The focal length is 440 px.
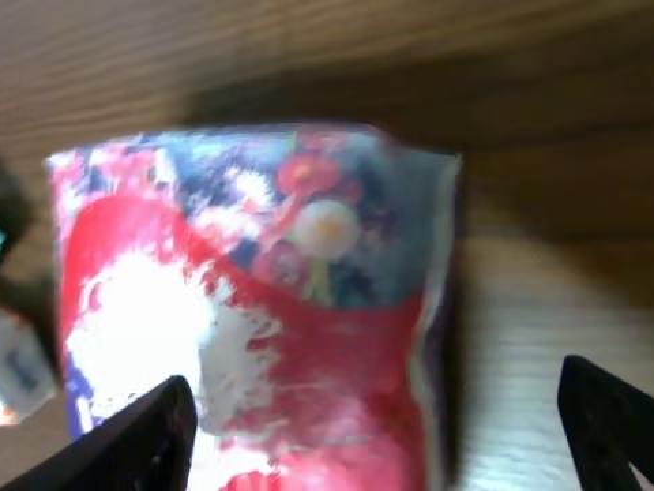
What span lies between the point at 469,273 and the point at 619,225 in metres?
0.044

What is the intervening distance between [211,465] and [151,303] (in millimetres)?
44

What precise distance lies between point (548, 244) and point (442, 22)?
7.6 cm

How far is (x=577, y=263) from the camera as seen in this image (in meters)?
0.121

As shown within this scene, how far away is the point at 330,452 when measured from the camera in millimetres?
96

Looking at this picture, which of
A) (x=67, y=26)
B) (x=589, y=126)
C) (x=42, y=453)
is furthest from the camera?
(x=42, y=453)

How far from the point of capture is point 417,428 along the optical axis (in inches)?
3.94

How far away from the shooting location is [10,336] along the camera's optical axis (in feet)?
0.772

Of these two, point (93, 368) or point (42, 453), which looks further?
point (42, 453)

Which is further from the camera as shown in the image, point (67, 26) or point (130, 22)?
point (67, 26)

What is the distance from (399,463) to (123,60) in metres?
0.207

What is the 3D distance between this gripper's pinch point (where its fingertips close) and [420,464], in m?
0.022

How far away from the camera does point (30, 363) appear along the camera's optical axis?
0.797 feet

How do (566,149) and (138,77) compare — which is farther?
(138,77)

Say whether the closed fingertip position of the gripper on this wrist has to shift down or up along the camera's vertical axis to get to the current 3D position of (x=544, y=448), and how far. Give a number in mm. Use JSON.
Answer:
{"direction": "down", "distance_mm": 27}

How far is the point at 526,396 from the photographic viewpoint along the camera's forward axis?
13.0cm

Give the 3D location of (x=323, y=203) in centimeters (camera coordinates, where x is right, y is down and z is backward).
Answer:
(0.0, -0.9, -9.4)

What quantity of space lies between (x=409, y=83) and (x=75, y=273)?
0.121 meters

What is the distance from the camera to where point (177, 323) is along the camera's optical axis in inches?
4.43

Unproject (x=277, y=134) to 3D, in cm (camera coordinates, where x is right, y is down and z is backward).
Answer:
(-1.1, -2.5, -10.2)

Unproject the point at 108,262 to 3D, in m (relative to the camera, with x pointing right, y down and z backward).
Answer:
(-0.063, 0.005, -0.133)

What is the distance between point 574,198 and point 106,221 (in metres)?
0.135

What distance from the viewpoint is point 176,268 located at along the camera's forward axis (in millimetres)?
113

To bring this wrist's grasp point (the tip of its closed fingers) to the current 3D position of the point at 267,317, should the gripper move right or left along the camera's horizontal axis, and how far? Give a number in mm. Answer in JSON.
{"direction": "left", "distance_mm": 21}

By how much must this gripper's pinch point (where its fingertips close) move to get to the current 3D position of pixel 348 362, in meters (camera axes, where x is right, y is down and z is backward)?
(-0.003, -0.010, 0.001)

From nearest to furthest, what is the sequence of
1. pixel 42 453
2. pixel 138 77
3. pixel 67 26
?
pixel 138 77, pixel 67 26, pixel 42 453

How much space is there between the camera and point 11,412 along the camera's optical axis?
233 millimetres
